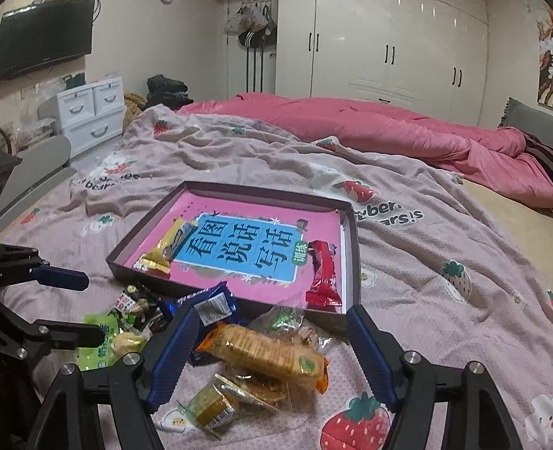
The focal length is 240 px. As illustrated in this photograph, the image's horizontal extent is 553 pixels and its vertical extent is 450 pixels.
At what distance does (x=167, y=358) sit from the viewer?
7.1 cm

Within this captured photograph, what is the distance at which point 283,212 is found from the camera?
402 millimetres

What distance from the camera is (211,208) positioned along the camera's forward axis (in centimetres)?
40.1

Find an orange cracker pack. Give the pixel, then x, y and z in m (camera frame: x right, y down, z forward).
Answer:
(264,353), at (-0.008, 0.088, 0.150)

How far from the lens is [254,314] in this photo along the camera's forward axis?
225 mm

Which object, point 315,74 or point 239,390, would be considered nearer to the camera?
point 239,390

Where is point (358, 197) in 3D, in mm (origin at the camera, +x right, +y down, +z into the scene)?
(149, -52, 426)

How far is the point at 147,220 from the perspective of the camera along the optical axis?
13.09 inches

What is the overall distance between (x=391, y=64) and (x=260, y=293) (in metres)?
2.723

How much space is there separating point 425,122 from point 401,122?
548 mm

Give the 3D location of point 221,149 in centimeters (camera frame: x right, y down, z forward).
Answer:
(-13.7, -19.0, 57.4)

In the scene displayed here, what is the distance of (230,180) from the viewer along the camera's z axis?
0.484 metres

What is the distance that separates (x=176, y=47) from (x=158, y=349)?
2.913m

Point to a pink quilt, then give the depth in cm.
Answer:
(395, 129), 72.1 cm

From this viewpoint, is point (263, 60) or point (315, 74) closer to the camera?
point (315, 74)

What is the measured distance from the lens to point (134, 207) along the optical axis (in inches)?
15.28

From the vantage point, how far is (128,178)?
0.458 m

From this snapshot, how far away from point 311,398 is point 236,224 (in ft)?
0.879

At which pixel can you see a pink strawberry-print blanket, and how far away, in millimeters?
(454,252), 297 millimeters

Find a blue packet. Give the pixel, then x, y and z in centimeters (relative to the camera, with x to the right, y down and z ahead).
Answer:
(205, 304), at (-6.2, 6.9, 19.8)

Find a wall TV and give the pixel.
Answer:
[43, 36]

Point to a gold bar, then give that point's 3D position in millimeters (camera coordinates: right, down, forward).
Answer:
(169, 244), at (-136, 23, 287)

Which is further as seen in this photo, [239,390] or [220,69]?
[220,69]
